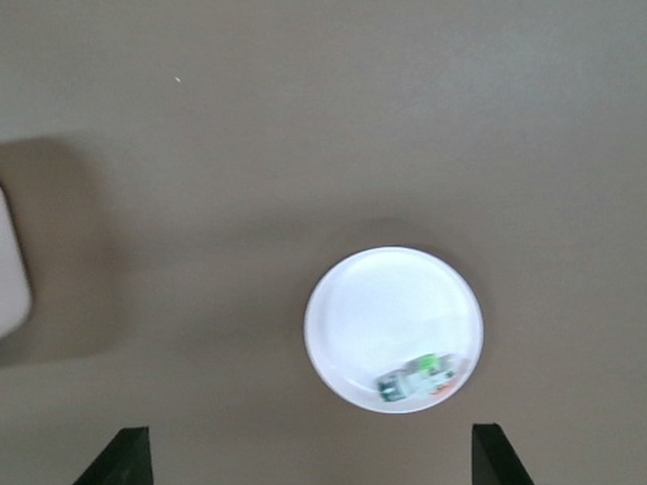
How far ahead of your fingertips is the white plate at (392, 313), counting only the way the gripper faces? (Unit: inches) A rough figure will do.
roughly 16 inches
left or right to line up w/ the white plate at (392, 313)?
right
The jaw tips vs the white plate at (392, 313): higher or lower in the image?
lower
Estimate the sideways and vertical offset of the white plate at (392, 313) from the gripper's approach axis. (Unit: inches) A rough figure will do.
right: 2 inches; down: 3 inches
